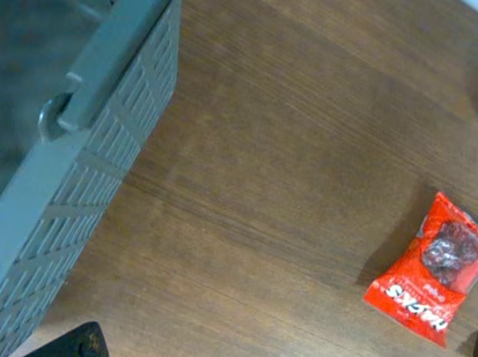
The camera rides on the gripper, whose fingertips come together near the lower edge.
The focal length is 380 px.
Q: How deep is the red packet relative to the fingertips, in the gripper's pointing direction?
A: about 28.6 cm
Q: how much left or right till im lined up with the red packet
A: 14.6 cm right
